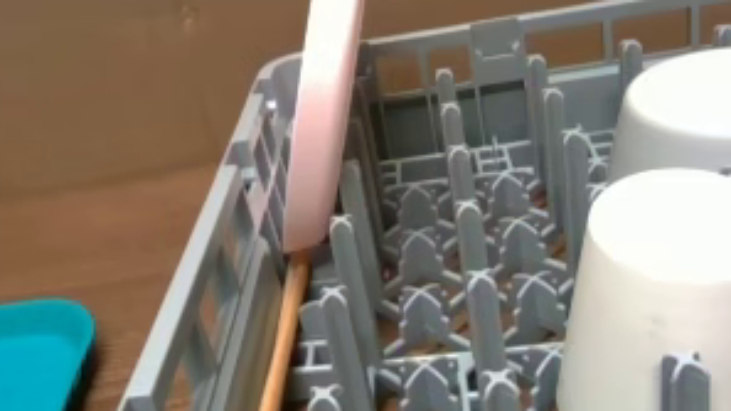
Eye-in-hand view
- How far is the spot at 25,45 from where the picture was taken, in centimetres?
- 59.1 cm
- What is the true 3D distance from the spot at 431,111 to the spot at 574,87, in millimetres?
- 92 mm
